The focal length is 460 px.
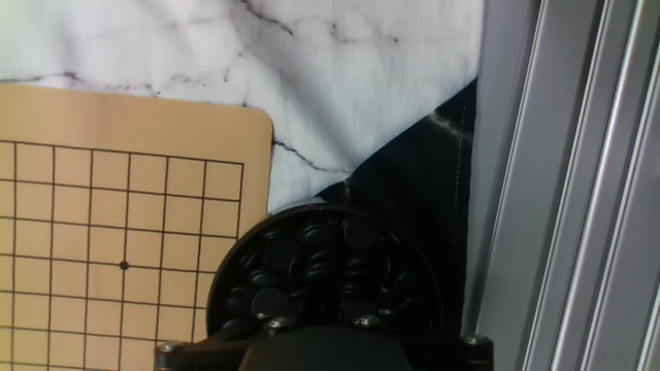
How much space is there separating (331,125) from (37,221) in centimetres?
19.0

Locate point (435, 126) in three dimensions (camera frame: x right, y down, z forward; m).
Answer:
(0.063, -0.034, 0.287)

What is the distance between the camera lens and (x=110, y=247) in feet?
0.957

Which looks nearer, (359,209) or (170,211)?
(359,209)

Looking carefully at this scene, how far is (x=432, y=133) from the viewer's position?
288 millimetres

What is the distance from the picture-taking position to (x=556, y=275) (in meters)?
0.307

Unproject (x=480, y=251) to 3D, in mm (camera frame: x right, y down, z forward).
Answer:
(95, 46, 303)

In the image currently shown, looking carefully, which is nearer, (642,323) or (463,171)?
(463,171)

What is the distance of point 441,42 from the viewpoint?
0.283 metres

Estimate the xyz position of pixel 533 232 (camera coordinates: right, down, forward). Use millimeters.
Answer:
(130, 33, 303)

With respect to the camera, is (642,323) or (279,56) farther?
(642,323)

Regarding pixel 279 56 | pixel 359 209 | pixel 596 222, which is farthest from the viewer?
pixel 596 222

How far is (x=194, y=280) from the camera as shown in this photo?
29.6 cm

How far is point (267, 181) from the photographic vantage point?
0.290m

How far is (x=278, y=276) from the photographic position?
259 mm

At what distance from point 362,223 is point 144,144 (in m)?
0.141

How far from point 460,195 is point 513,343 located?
110mm

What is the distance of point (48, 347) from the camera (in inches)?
11.74

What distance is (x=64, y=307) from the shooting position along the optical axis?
295 mm

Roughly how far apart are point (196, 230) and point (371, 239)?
4.42 inches

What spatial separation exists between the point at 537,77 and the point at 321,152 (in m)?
0.142

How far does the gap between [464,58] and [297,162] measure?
0.120m

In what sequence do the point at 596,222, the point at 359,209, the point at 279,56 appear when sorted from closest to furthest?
the point at 359,209 < the point at 279,56 < the point at 596,222
